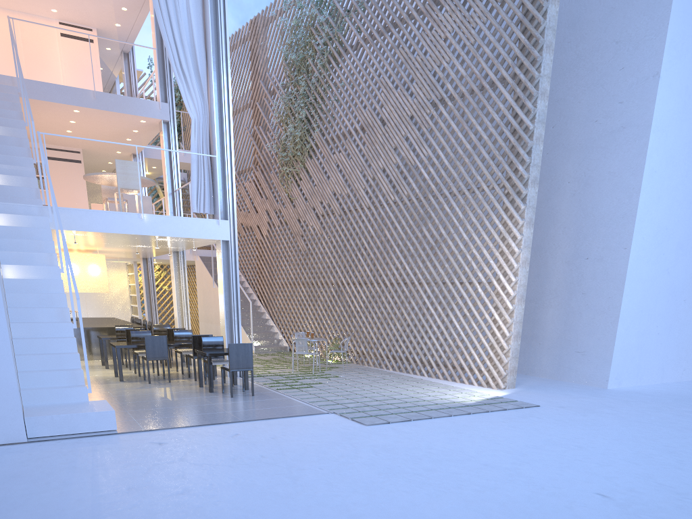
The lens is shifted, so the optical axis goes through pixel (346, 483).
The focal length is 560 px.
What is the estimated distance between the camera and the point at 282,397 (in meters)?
4.43

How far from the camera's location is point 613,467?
2.78 meters

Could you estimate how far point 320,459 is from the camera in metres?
2.82

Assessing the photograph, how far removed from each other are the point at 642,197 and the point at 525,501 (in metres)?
3.85

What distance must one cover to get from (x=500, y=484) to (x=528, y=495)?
0.16 m

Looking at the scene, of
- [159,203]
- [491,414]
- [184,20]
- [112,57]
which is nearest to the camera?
[491,414]

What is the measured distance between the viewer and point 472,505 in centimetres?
225

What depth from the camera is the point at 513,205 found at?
15.1 feet

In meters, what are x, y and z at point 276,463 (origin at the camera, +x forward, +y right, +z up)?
(2.75, -0.35, 0.10)

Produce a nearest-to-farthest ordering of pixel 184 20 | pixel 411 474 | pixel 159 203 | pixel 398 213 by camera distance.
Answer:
pixel 411 474 → pixel 184 20 → pixel 398 213 → pixel 159 203

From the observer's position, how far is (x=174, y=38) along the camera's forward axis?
14.8 ft

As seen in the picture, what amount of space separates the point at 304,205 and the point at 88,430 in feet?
16.3

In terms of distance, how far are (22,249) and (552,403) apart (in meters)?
4.13

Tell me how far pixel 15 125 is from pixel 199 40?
1899 mm

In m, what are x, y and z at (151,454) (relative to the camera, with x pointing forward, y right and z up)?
(2.86, -1.00, 0.15)

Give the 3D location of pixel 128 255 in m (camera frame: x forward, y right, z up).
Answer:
(7.59, -2.98, 3.10)

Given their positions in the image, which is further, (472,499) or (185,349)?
(185,349)

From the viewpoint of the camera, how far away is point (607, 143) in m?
4.84

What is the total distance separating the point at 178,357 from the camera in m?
6.89

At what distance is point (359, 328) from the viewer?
6489 millimetres

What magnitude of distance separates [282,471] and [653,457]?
1.98m

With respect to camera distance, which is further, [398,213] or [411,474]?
[398,213]
